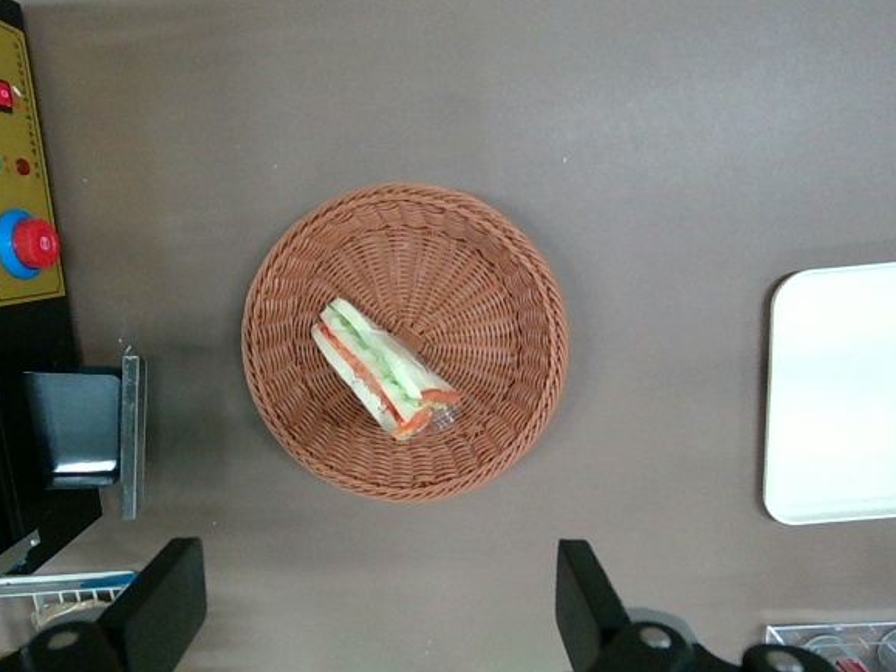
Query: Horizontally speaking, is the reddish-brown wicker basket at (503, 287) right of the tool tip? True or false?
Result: true
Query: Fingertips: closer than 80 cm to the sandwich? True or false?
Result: true
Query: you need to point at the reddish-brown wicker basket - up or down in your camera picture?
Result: Go up.
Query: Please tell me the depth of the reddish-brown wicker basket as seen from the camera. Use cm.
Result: About 56.4 cm from the camera.
